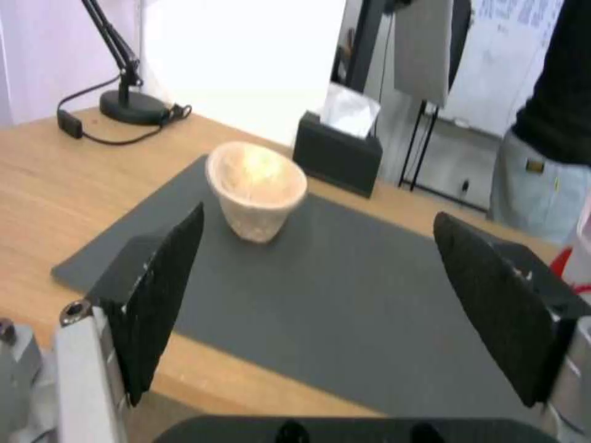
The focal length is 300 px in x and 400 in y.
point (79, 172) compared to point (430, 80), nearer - Point (79, 172).
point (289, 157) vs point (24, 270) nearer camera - Point (24, 270).
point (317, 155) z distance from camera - 0.687 metres.
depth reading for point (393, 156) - 2.847 metres.
